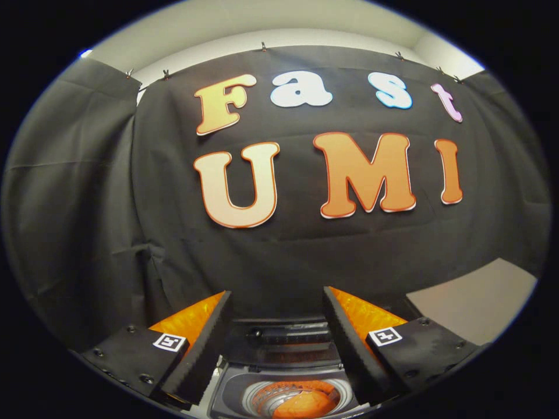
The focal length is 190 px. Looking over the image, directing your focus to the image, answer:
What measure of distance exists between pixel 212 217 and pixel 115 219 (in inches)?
16.26

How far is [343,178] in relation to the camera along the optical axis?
0.623 metres

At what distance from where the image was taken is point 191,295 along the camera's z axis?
0.732 meters

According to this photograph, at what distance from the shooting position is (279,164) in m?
0.649

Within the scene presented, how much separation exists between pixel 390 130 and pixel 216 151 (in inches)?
27.01

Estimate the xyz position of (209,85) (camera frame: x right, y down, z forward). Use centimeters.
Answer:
(-32.9, -69.0, 68.0)

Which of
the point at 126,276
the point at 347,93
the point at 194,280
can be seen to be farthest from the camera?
the point at 194,280

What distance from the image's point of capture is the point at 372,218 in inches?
24.63

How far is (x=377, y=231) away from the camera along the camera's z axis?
2.059ft

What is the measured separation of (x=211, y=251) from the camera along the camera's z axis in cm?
73.1

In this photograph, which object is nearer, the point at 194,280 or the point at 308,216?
the point at 308,216

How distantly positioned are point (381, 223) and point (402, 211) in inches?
3.98

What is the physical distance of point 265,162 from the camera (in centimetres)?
65.3

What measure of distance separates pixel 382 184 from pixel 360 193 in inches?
3.91

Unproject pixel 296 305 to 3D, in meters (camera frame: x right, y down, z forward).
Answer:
(0.072, 0.460, 0.702)

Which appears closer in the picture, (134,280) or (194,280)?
(134,280)

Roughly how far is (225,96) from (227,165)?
1.266 feet

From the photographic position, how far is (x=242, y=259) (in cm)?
71.3

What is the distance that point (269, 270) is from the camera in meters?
0.694

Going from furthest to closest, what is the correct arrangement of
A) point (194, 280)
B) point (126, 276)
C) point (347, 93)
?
point (194, 280) > point (347, 93) > point (126, 276)

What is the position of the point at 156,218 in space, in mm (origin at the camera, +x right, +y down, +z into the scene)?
(-513, 38, 682)

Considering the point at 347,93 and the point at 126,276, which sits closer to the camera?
the point at 126,276

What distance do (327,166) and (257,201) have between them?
0.283 m
